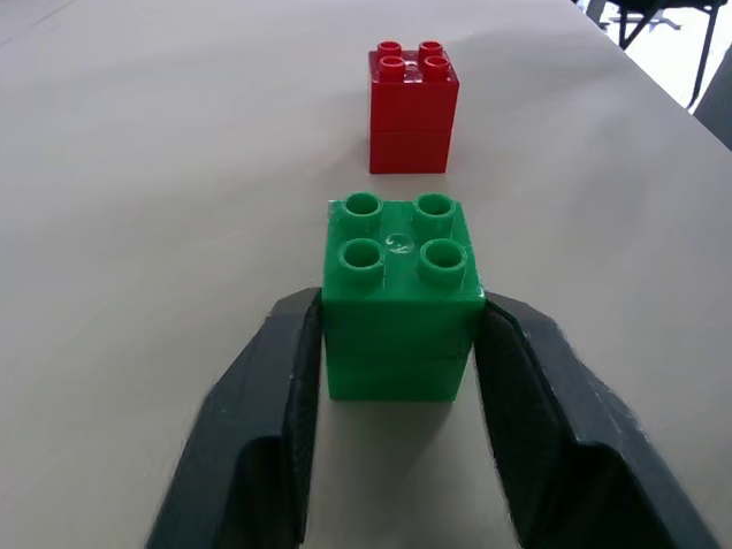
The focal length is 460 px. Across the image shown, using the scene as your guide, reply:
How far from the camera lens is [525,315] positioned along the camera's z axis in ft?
0.26

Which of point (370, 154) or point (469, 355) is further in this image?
point (370, 154)

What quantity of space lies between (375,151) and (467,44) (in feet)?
0.46

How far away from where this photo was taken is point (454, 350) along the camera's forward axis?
101 mm

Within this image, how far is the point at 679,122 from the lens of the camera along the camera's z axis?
0.664ft

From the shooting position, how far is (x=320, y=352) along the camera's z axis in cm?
9.3

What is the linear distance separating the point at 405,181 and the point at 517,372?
0.373 feet

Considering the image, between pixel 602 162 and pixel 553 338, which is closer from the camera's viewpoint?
pixel 553 338

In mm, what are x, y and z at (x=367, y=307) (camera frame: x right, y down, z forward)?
(0, 7, 89)

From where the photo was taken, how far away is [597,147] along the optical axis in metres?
0.19

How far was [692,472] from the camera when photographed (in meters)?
0.09

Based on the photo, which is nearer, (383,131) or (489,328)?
(489,328)

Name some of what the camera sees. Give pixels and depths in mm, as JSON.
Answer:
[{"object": "green brick", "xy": [398, 297], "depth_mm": 87}, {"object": "red brick", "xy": [411, 107], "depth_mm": 167}]

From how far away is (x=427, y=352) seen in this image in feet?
0.33

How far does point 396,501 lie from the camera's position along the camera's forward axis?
9.1 centimetres

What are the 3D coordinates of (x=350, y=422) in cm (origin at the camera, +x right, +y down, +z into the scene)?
(-0.3, 3.3, 10.0)

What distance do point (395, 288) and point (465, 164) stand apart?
0.11m
